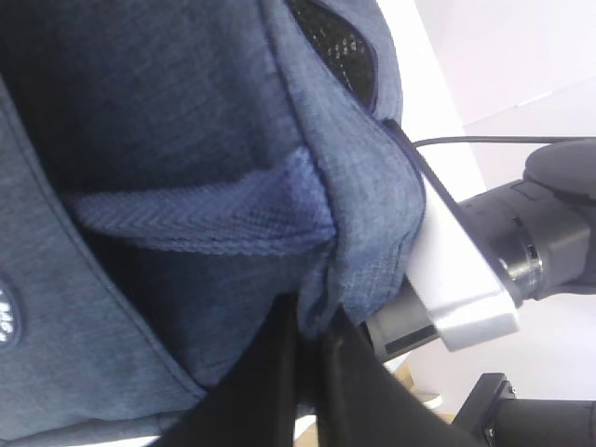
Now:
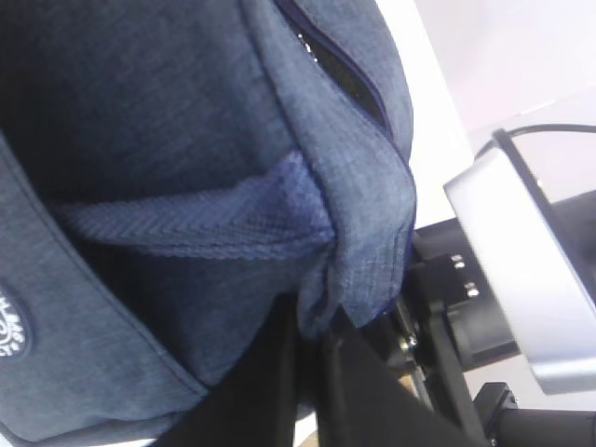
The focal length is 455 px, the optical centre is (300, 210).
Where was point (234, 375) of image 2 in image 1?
on the gripper
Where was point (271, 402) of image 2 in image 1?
on the gripper
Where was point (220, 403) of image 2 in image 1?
on the gripper
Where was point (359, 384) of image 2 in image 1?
on the gripper
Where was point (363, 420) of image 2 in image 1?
on the gripper
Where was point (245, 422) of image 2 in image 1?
on the gripper
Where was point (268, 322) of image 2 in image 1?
on the gripper
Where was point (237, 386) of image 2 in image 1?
on the gripper
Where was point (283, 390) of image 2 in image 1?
on the gripper
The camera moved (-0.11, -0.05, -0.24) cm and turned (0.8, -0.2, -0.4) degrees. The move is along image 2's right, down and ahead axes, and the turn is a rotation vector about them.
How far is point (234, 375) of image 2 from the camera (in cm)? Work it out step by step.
Match in image 1: it moves with the camera, so can't triangulate
Depth ≈ 8.2 cm
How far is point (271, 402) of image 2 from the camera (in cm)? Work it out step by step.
Match in image 1: it moves with the camera, so can't triangulate
Depth ≈ 7.2 cm
